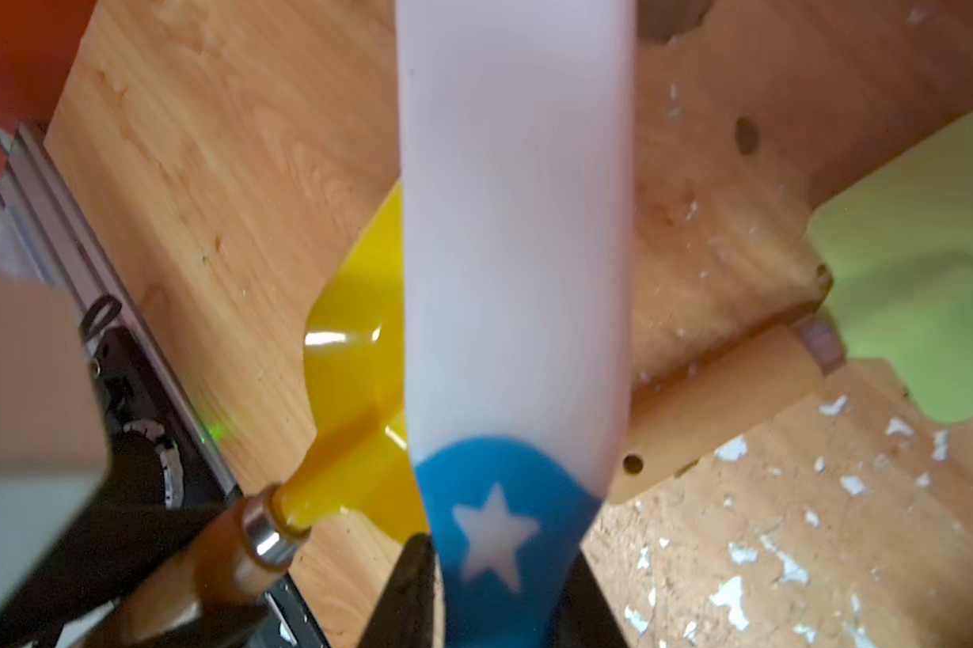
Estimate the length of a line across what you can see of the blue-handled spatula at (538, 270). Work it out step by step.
True size ≈ 3.1 cm
Opposite edges: (405, 272), (628, 269)
Apparent size = sqrt((628 - 405)^2 + (272 - 269)^2) = 223 px
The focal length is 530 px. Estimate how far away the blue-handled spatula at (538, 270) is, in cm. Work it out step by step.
Depth = focal length * true size / apparent size = 530 * 3.1 / 223 = 7.4 cm
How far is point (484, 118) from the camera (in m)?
0.073
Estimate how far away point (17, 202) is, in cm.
45.8
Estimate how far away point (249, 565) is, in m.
0.138
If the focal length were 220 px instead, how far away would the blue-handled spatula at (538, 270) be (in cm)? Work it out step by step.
Depth = focal length * true size / apparent size = 220 * 3.1 / 223 = 3.1 cm
